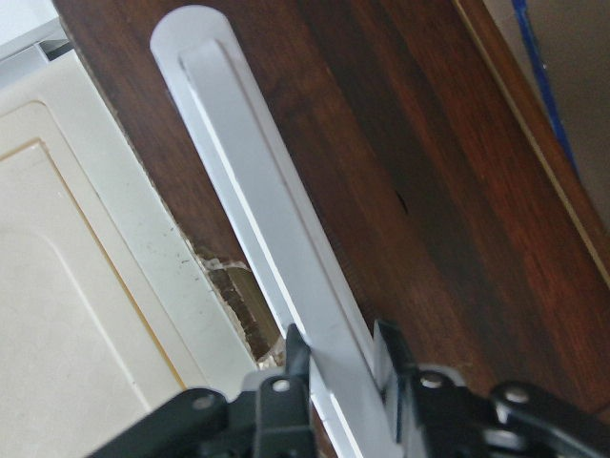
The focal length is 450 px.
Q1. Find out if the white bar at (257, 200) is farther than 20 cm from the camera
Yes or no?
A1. No

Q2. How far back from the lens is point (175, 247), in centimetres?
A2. ~24.0 cm

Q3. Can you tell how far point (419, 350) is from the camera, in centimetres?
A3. ~24.5 cm

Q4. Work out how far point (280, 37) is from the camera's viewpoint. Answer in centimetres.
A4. ~24.0 cm

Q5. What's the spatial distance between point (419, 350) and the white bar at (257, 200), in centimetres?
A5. ~14.6 cm

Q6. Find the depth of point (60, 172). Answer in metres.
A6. ~0.235 m

